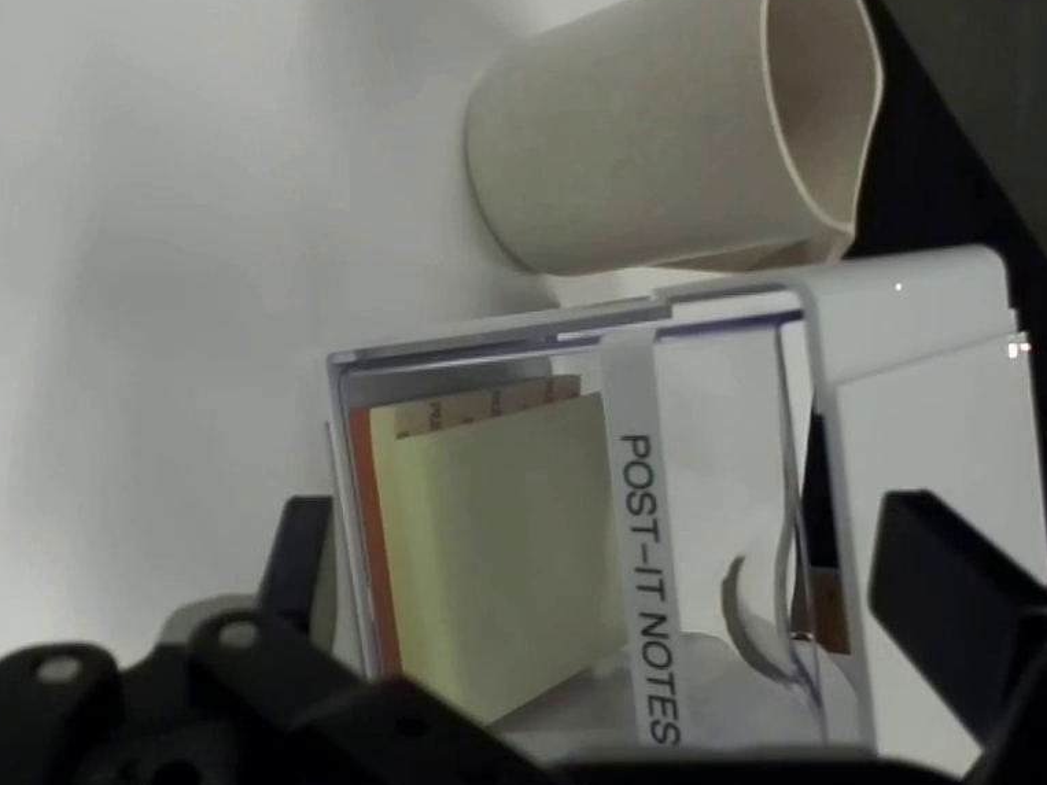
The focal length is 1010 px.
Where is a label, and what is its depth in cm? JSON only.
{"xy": [626, 347], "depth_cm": 19.9}
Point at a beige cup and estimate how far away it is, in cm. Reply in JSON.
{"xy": [668, 124], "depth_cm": 26.4}
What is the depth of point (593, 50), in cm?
28.5
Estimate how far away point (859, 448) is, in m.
0.182
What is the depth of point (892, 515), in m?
0.155
